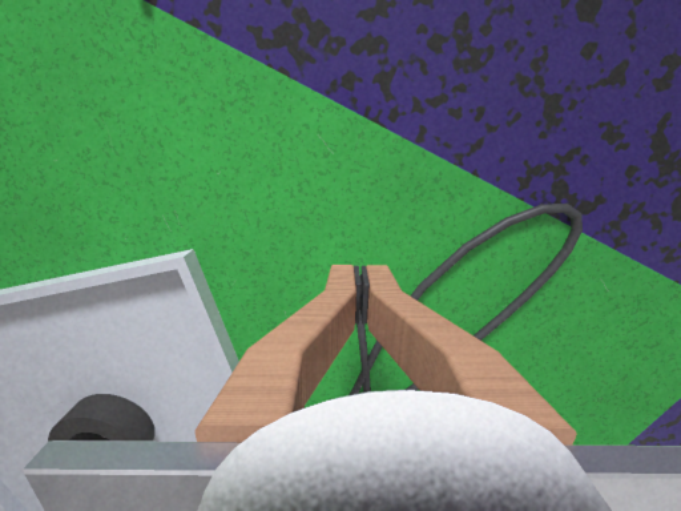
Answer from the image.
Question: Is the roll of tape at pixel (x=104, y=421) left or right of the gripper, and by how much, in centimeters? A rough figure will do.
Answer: Just about 15 cm left.

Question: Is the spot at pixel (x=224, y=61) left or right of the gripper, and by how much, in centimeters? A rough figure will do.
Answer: Just about 6 cm left.

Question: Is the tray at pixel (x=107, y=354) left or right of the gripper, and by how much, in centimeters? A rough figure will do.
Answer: Just about 15 cm left.

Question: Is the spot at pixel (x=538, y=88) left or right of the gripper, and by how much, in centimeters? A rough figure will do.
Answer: Just about 8 cm right.

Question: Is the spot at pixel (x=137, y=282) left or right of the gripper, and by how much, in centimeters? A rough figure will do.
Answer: Just about 12 cm left.

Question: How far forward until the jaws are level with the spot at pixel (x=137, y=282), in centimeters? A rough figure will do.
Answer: Around 4 cm to go.

